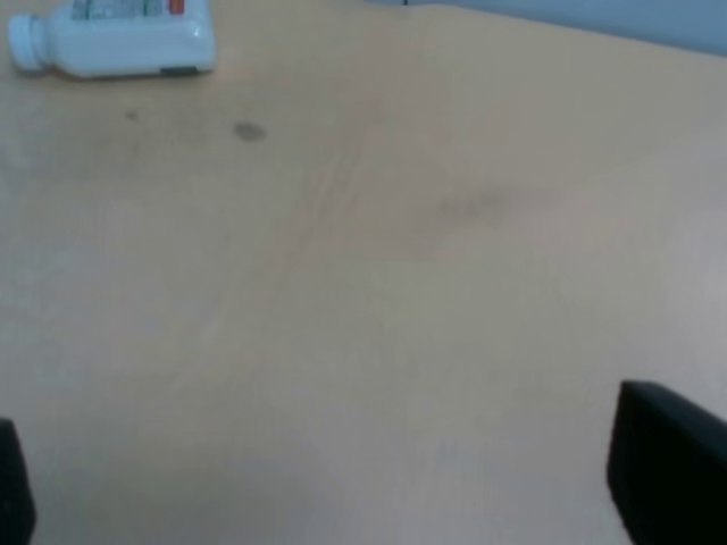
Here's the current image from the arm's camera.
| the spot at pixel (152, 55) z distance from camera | 50.5 centimetres |
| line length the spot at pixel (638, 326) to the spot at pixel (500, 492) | 14.5 centimetres |
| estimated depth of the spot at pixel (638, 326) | 43.8 centimetres |
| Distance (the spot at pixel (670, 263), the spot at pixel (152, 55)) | 38.8 centimetres |
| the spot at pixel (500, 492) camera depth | 37.2 centimetres |
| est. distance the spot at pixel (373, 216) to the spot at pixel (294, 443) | 17.0 centimetres |
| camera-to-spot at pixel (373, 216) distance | 47.6 centimetres |
